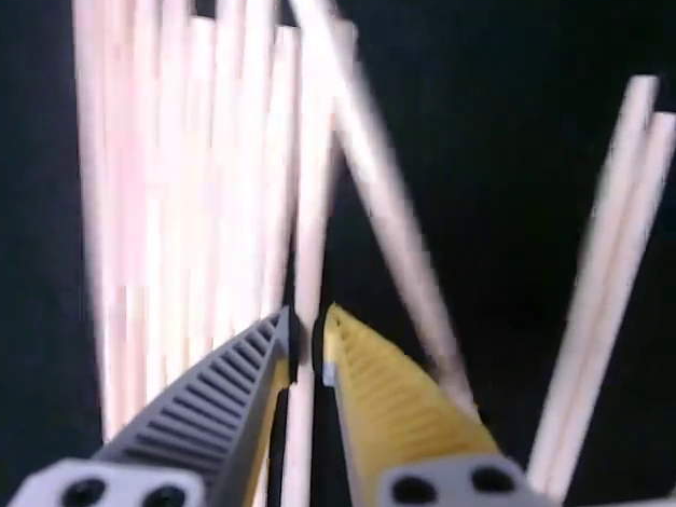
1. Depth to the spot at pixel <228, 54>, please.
3.8 inches.
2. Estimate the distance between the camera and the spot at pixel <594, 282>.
4.5 inches.
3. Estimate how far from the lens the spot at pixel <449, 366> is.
4.9 inches.
